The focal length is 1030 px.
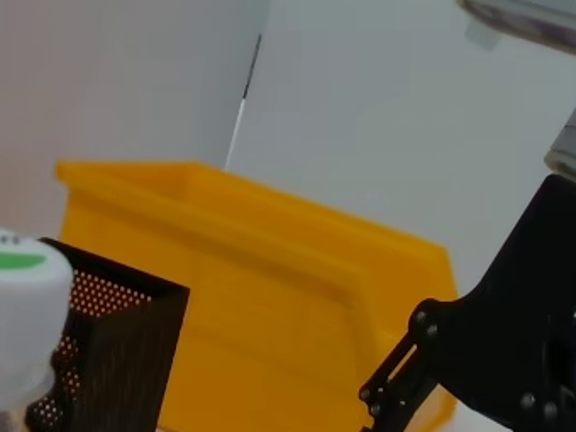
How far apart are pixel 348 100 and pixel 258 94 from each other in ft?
0.289

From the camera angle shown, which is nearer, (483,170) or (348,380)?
(348,380)

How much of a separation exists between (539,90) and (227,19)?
0.273m

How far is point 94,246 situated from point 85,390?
203 mm

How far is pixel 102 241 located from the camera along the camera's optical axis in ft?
1.820

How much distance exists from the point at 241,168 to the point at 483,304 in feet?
1.930

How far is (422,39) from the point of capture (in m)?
0.892

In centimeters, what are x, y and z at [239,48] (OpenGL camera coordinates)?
(-4.3, 15.0, -92.1)

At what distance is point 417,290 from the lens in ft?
1.990

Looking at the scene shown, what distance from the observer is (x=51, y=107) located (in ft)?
2.313

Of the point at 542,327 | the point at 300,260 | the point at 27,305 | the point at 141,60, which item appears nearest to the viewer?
the point at 27,305

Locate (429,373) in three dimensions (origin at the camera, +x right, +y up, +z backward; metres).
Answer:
(0.056, -0.063, -0.411)

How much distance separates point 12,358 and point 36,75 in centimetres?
55.6

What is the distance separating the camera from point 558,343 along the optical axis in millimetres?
386

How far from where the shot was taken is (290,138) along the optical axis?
37.32 inches

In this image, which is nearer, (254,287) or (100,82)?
(254,287)

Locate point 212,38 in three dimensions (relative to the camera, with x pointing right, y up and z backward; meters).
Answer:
(-0.064, 0.151, -0.871)

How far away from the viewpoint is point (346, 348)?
492 millimetres

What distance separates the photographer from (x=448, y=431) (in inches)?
26.19

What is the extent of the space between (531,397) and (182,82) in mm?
530

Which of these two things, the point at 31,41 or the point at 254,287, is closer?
the point at 254,287

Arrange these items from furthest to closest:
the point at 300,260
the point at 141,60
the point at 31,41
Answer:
1. the point at 141,60
2. the point at 31,41
3. the point at 300,260

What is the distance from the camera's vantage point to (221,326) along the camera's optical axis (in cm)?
52.7
